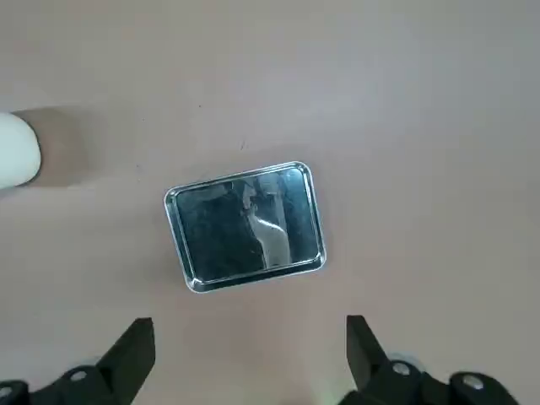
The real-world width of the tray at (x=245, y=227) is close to 269 millimetres.
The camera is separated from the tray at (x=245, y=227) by 597 millimetres.
